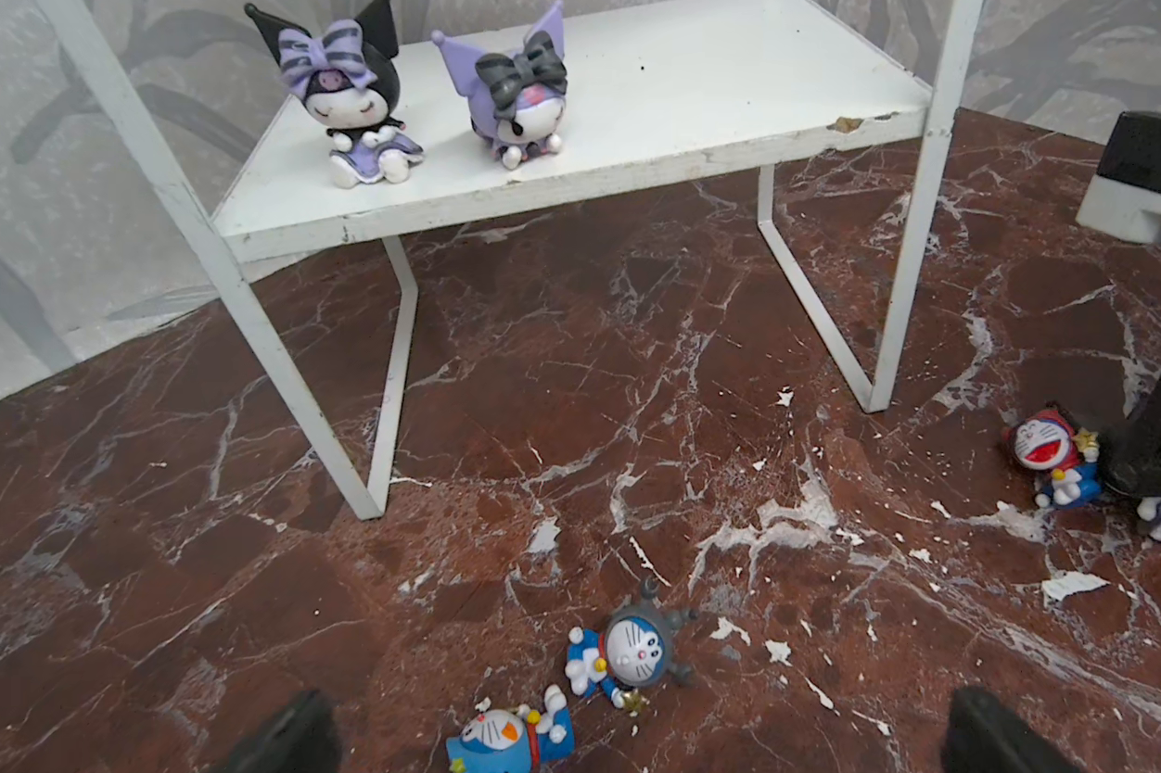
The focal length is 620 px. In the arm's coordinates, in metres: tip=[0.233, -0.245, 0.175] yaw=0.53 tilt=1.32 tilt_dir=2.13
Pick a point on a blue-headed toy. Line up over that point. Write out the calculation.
Blue-headed toy: at (503, 744)
Spot straight below the gripper: below the image
Error right in the image ≈ -0.061 m
Error up in the image ≈ 0.051 m
Image right, in the arm's axes = (cos(yaw), sin(yaw)) = (cos(0.53), sin(0.53)) = (0.863, 0.506)
Image up, in the arm's axes = (-sin(yaw), cos(yaw)) = (-0.506, 0.863)
Move = error right × image right + error up × image up = -0.061 × (0.863, 0.506) + 0.051 × (-0.506, 0.863) = (-0.078, 0.013) m
Target = tip + move = (0.233, -0.245) + (-0.078, 0.013) = (0.155, -0.232) m
Length of the move = √((-0.078)² + 0.013²) = 0.079 m
Lined up before the move (within 0.02 m)? 0.079 ≥ 0.02, so no
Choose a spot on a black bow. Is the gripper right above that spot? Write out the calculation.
Black bow: at (534, 68)
Spot straight below the gripper: below the image
Error right in the image ≈ -0.033 m
Error up in the image ≈ 0.192 m
Image right, in the arm's axes = (cos(yaw), sin(yaw)) = (cos(0.53), sin(0.53)) = (0.863, 0.506)
Image up, in the arm's axes = (-sin(yaw), cos(yaw)) = (-0.506, 0.863)
Move = error right × image right + error up × image up = -0.033 × (0.863, 0.506) + 0.192 × (-0.506, 0.863) = (-0.126, 0.149) m
Target = tip + move = (0.233, -0.245) + (-0.126, 0.149) = (0.107, -0.096) m
Length of the move = √((-0.126)² + 0.149²) = 0.195 m
Lined up (within 0.02 m)? 0.195 ≥ 0.02, so no
